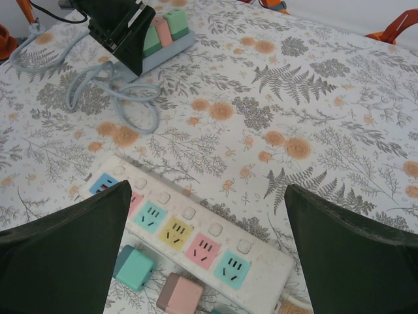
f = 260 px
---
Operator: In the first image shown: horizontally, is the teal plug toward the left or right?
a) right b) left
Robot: b
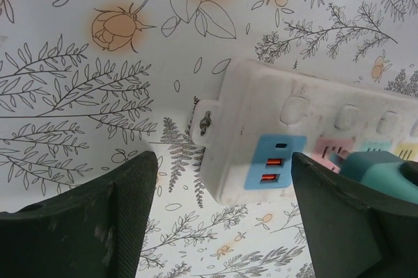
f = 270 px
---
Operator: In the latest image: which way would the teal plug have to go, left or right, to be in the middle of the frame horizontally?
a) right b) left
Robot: b
